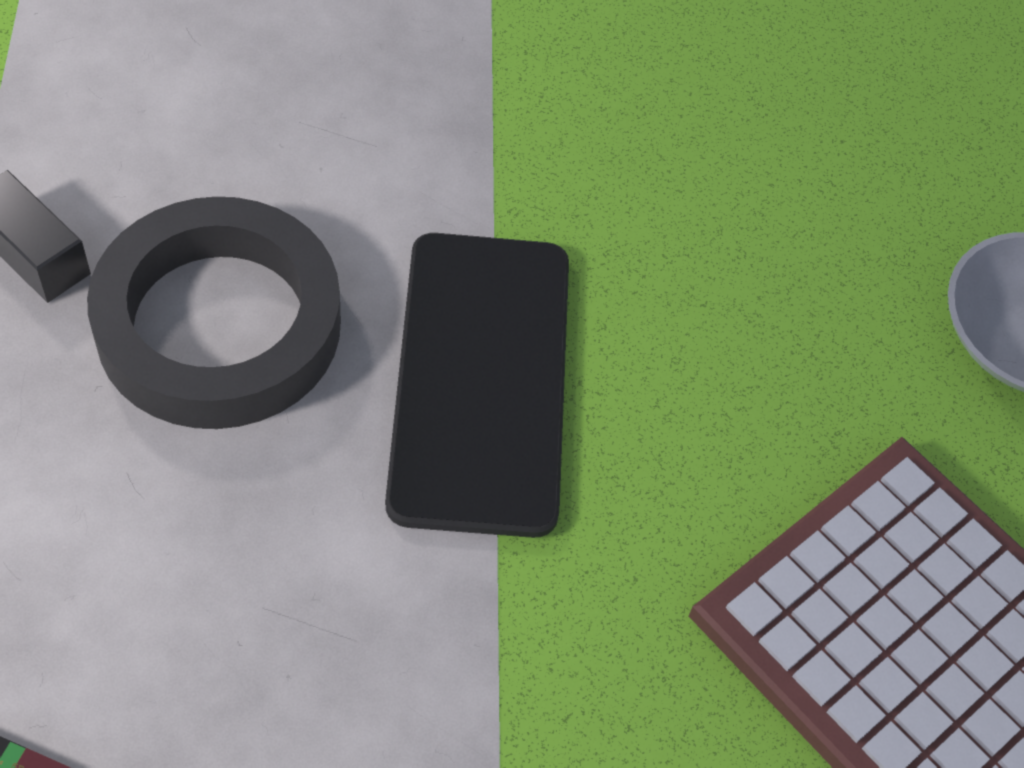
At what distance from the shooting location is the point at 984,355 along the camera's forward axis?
28.15 inches

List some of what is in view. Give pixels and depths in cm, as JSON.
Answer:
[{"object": "phone", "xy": [480, 387], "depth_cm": 68.2}]

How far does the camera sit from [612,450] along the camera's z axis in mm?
680

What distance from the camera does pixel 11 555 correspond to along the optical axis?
63.3 cm

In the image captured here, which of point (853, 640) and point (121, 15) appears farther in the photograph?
point (121, 15)

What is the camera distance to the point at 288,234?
0.699 meters

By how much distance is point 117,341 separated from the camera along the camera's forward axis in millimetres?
663

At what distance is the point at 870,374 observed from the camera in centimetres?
71.2

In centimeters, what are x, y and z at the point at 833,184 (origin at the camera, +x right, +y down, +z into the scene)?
(16.1, -10.0, 77.1)

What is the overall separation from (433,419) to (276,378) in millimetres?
70

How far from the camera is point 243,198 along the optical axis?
0.708 meters

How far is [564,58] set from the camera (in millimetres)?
802

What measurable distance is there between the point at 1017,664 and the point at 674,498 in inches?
6.12

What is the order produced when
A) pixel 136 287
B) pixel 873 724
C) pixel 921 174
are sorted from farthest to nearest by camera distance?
pixel 921 174
pixel 136 287
pixel 873 724

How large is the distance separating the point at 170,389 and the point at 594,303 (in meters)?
0.200

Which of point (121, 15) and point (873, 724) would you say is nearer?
point (873, 724)

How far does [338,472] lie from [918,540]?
0.248 meters

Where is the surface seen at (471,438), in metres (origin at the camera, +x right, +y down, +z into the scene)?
(-0.018, 0.024, 0.668)
